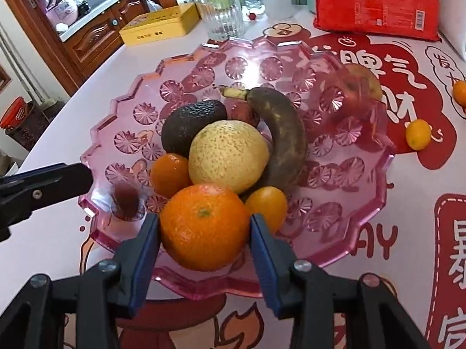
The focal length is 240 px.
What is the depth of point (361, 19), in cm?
30.5
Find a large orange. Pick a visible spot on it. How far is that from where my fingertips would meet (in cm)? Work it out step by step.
Where the fingertips would meet: at (205, 223), depth ≈ 12.9 cm
Large orange: at (205, 226), depth ≈ 10.2 cm
Ahead = object depth − fingertip depth = 10.2 − 12.9 = -2.7 cm
Right of the fingertips ≈ 0.0 cm
Down from the fingertips ≈ -0.6 cm
Straight-line distance = √(ahead² + right² + down²) = √((-2.7)² + 0.0² + (-0.6)²) = 2.8 cm
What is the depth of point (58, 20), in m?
1.00
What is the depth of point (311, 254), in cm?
11.7
